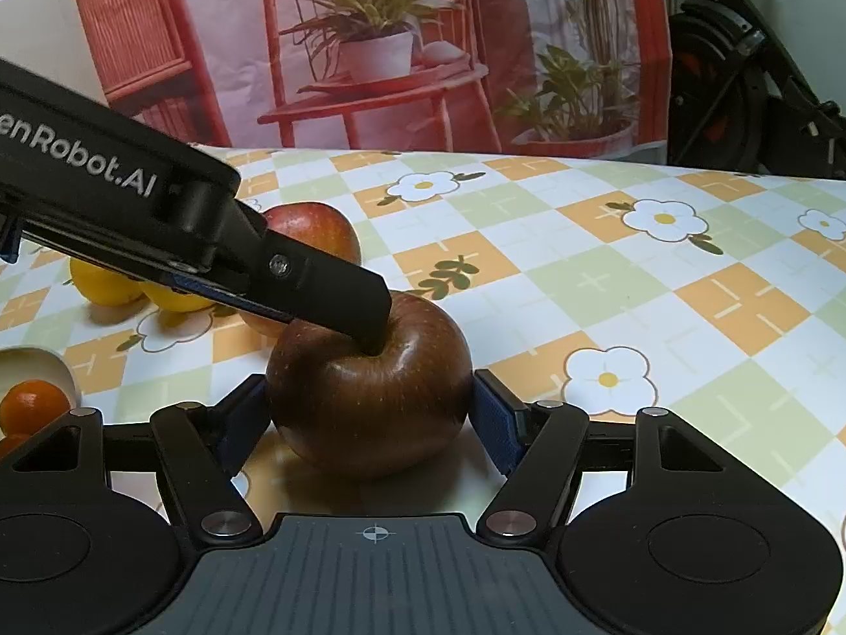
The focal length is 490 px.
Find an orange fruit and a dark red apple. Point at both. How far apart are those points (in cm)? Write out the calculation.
Orange fruit: at (34, 404), depth ≈ 17.3 cm
Dark red apple: at (361, 416), depth ≈ 12.0 cm
Difference in the image plane ≈ 15.1 cm
Depth difference = 17.3 - 12.0 = 5.3 cm
Straight-line distance = √(difference in the image plane² + depth difference²) = √(15.1² + 5.3²) = 16.0 cm
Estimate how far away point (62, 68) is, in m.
0.963
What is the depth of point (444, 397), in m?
0.125
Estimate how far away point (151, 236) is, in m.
0.073
